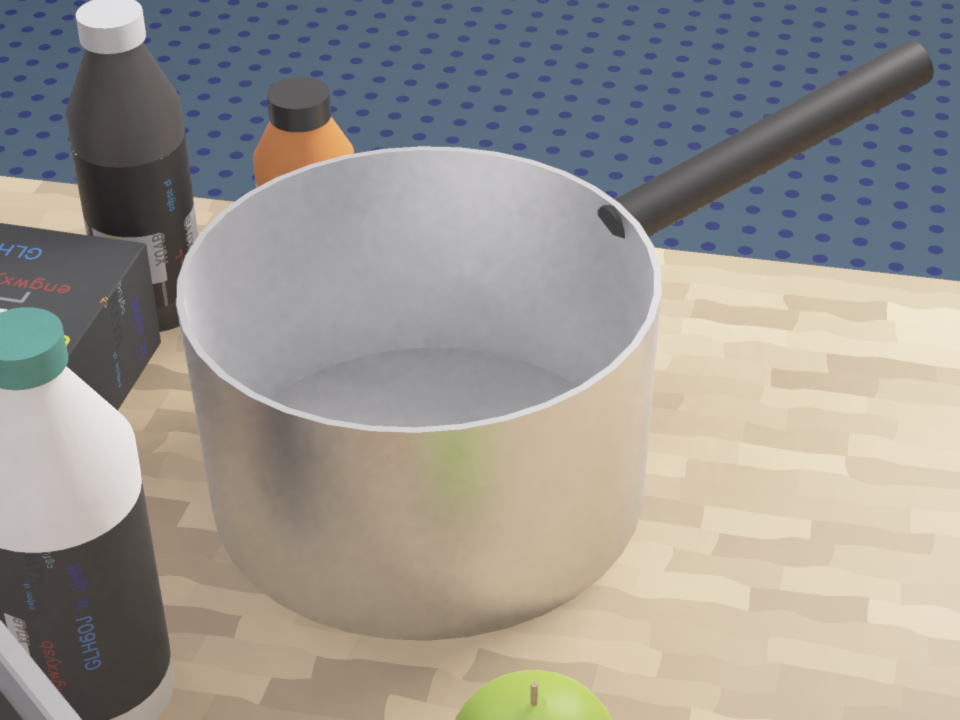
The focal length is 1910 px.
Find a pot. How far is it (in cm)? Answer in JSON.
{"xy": [450, 340], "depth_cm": 92.9}
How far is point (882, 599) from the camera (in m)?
0.799
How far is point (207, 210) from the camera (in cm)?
103.6
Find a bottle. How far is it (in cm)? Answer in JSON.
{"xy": [131, 146], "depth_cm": 88.4}
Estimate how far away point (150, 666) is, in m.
0.737
